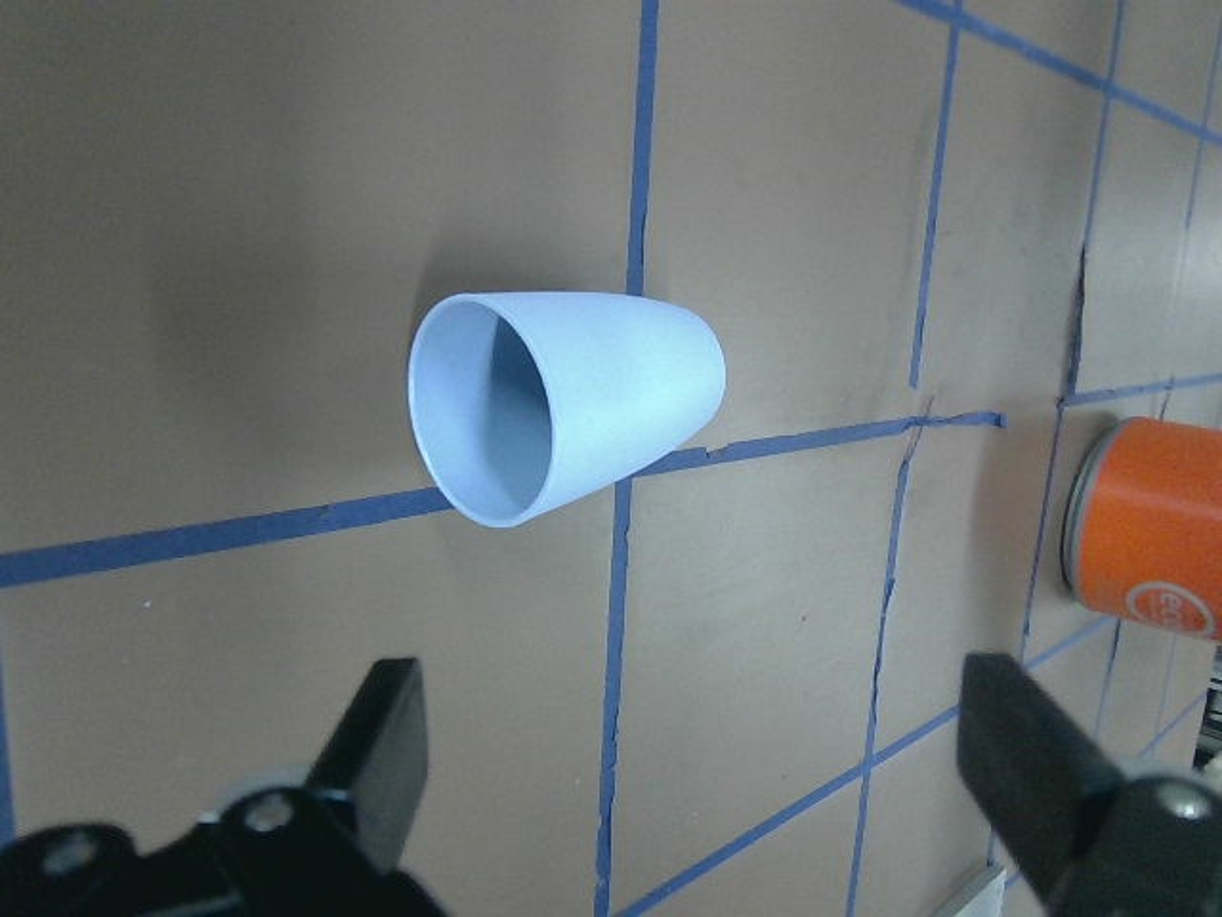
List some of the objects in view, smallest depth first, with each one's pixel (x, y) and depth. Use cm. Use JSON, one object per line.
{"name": "light blue plastic cup", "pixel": [524, 405], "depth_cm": 34.5}
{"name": "orange can", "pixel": [1142, 530], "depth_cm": 70.2}

